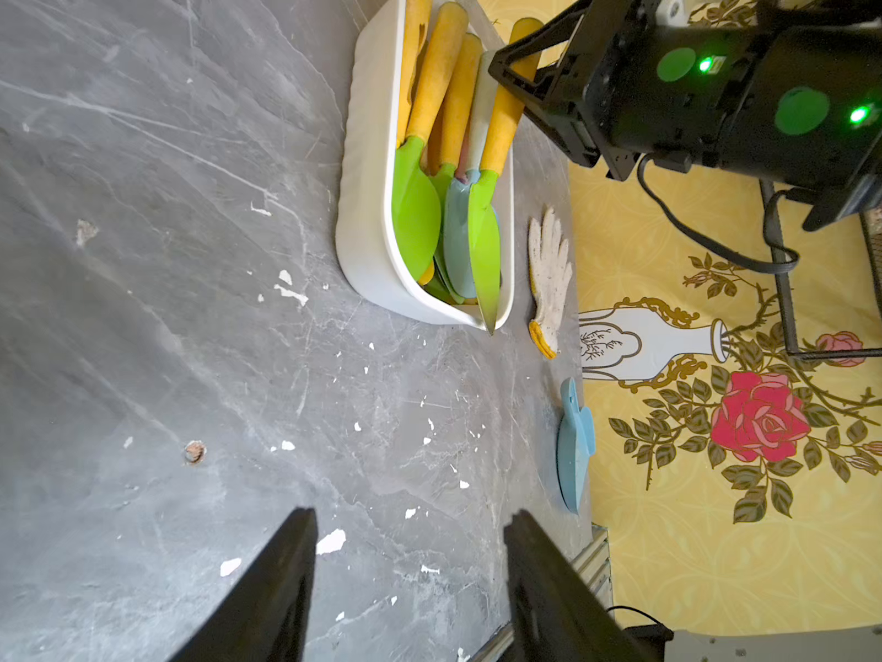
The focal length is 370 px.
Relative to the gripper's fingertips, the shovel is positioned 0.066 m to the right, 0.004 m up and 0.227 m forward.
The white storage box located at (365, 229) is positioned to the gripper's left.
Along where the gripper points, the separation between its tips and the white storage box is 0.160 m.
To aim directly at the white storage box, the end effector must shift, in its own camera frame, up.
